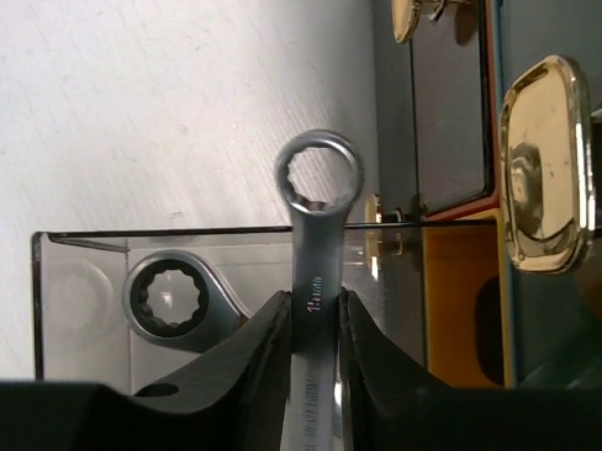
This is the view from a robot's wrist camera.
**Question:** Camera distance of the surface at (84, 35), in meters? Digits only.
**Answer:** 0.284

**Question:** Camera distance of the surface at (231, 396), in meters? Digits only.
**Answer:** 0.070

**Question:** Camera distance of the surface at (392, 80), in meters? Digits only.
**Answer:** 0.241

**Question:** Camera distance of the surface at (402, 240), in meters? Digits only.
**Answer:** 0.228

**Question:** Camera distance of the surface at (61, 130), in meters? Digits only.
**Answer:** 0.279

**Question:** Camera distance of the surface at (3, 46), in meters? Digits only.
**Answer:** 0.282

